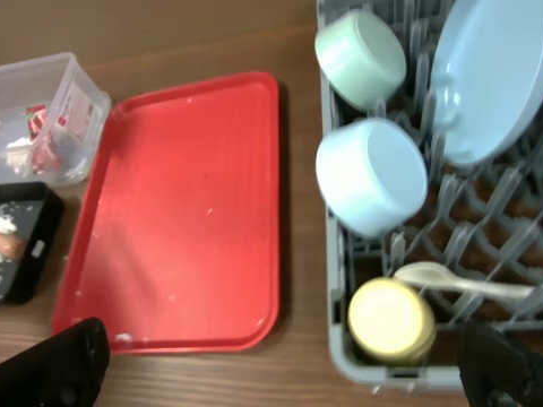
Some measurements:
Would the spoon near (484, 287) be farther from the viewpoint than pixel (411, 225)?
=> No
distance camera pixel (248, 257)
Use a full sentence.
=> Pixel (248, 257) appears at a camera distance of 45.1 cm.
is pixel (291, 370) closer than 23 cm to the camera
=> No
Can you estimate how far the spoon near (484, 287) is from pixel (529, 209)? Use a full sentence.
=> Measured point to point, pixel (529, 209) and the spoon near (484, 287) are 11.3 cm apart.
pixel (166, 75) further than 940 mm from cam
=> No
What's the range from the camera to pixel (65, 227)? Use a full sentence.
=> The distance from the camera to pixel (65, 227) is 55.8 cm.
